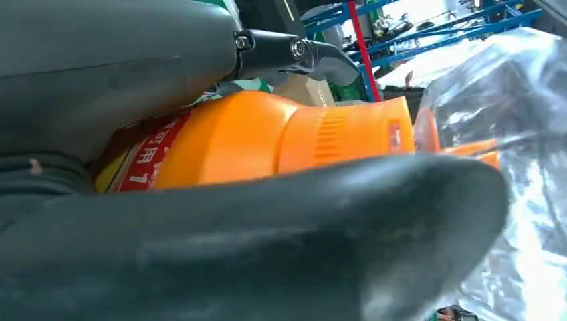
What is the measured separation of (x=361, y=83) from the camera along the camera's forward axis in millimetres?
2716

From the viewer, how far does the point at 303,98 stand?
86.4 centimetres
